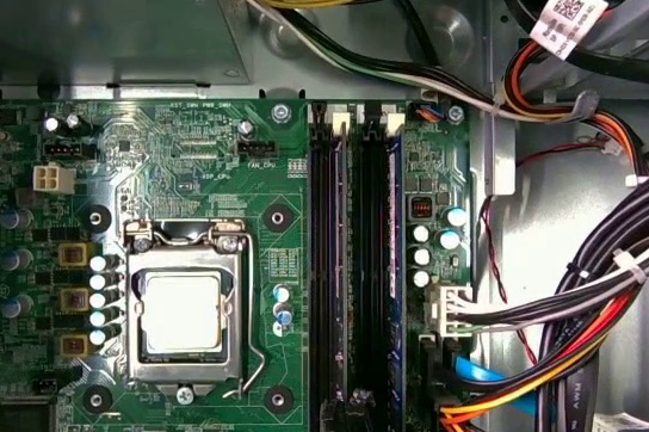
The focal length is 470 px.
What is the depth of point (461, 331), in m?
0.173
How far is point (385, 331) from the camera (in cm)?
18.6
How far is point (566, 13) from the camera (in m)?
0.125
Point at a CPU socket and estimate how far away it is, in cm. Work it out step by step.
Position in the image: (186, 301)
Edge pixels: (187, 221), (187, 383)
Span in pixels = 383 - 221 = 162 px
Actual span: about 6.6 cm
Depth = focal length * actual span / span in pixels = 470 * 6.6 / 162 = 19.1 cm
